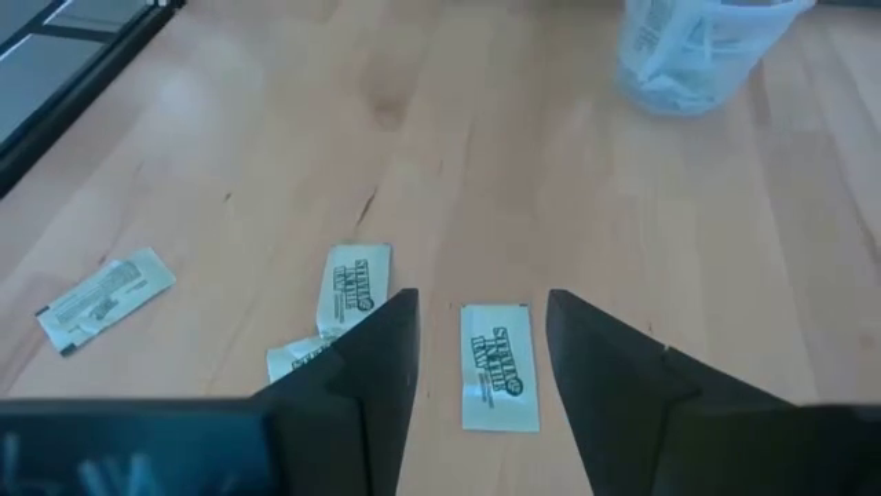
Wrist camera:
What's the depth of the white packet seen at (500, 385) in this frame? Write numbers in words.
Twenty-one centimetres.
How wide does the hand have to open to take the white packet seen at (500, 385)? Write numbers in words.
Three centimetres.
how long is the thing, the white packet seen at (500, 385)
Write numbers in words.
Six centimetres.
